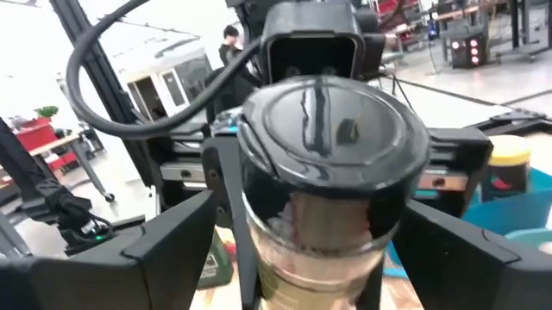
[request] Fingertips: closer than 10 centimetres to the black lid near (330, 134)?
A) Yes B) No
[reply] A) Yes
